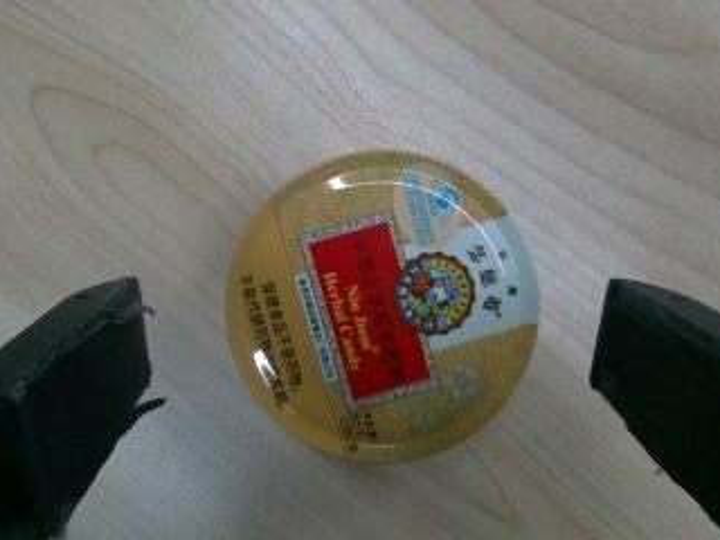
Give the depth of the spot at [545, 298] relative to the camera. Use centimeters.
13.4

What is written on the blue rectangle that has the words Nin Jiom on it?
That rectangle is red, not blue.

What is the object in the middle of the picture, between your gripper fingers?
It is a round, gold-coloured tin of Nin Jiom herbal candy.

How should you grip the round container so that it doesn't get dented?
Grip its sides gently, without squeezing hard.

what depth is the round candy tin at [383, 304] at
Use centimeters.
10.7

